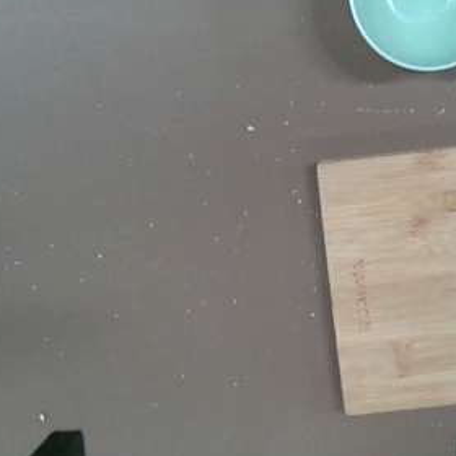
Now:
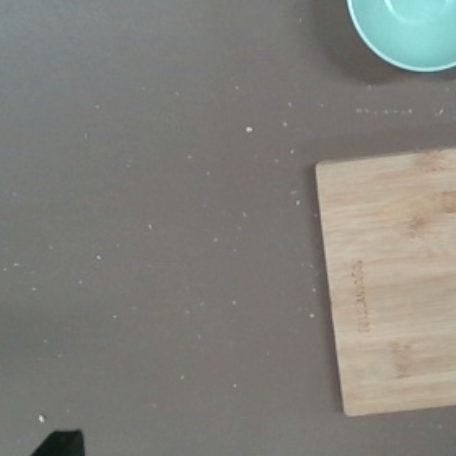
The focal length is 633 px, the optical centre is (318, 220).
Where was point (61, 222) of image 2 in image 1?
[62, 220]
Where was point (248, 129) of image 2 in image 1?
[249, 128]
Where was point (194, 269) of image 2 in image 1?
[195, 268]
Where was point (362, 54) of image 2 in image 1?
[364, 53]
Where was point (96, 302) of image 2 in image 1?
[97, 300]
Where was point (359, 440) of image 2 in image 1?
[359, 439]
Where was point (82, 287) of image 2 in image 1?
[83, 286]
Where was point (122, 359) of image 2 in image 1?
[123, 357]
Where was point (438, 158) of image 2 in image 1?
[440, 158]
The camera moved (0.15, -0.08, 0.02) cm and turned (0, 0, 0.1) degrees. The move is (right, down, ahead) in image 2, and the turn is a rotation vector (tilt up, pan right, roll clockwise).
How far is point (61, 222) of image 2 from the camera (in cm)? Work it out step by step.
In image 1: (62, 220)
Lens distortion: small
Corrected for the turn = (62, 220) rotated by (0, 0, -0.1) degrees = (62, 220)
Shift in y = 220 - 222 = -2 px, too small to triangulate
Depth ≈ 54.9 cm
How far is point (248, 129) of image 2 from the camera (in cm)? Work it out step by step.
In image 1: (249, 128)
Lens distortion: small
Corrected for the turn = (249, 128) rotated by (0, 0, -0.1) degrees = (249, 128)
Shift in x = 249 - 248 = 1 px, too small to triangulate
Depth ≈ 53.2 cm
